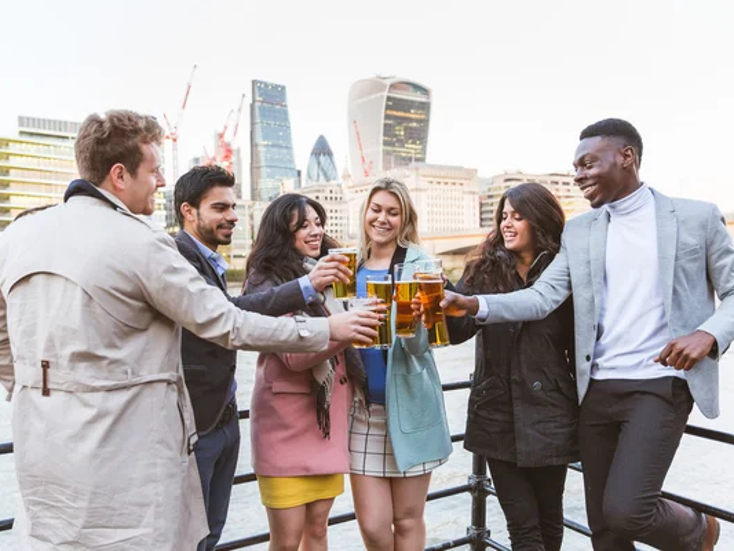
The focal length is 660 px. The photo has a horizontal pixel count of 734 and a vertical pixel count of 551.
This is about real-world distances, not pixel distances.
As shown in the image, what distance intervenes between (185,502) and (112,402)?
0.33 metres

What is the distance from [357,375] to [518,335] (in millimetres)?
525

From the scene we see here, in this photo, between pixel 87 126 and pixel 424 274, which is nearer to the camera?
pixel 87 126

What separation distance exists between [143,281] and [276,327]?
0.32 m

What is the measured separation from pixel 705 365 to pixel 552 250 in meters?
0.60

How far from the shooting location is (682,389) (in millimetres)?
1873

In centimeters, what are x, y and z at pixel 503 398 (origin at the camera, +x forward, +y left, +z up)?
(211, -44, -39)

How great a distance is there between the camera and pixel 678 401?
6.13 ft

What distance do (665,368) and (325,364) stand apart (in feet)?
3.22

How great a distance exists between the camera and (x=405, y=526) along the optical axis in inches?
86.3

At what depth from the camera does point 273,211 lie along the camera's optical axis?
86.3 inches

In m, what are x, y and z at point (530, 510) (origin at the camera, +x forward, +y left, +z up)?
(2.12, -0.53, -0.75)

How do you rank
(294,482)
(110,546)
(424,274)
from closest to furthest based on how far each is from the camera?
1. (110,546)
2. (424,274)
3. (294,482)

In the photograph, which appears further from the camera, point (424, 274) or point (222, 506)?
point (222, 506)

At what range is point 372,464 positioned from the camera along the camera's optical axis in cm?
214

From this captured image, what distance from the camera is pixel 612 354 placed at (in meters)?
1.93

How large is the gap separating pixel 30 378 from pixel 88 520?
31cm

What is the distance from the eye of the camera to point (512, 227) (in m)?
2.18

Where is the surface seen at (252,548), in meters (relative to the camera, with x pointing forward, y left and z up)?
(6.93, 1.19, -2.85)

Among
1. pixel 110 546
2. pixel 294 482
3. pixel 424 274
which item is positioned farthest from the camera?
pixel 294 482

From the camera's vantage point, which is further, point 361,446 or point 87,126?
point 361,446

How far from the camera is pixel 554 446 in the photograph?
6.69 ft

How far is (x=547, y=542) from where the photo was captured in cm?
216
